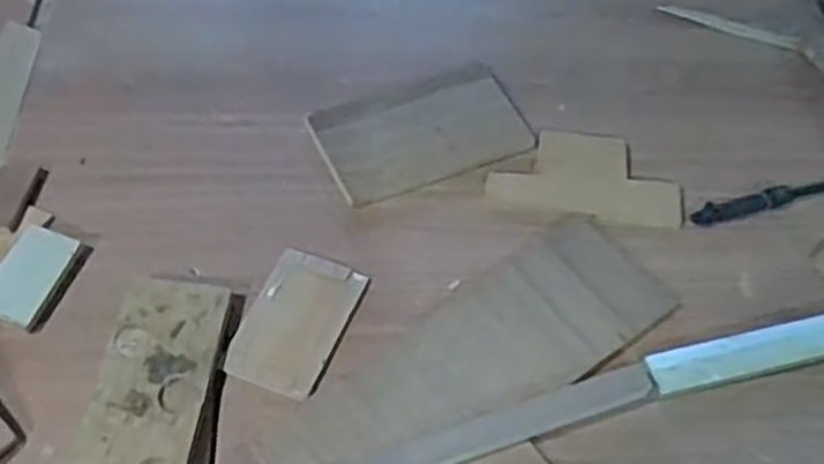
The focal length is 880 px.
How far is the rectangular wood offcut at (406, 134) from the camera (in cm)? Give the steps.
Edges: (325, 164), (515, 105)
Real span ≈ 21.5 cm
Span in pixels = sqrt((515 - 325)^2 + (164 - 105)^2) = 199 px
Depth = focal length * real span / span in pixels = 880 * 21.5 / 199 = 95.1 cm
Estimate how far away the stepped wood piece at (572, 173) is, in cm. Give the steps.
Edges: (487, 174), (684, 208)
Real span ≈ 20.9 cm
Span in pixels = sqrt((684 - 487)^2 + (208 - 174)^2) = 200 px
Depth = focal length * real span / span in pixels = 880 * 20.9 / 200 = 92.0 cm
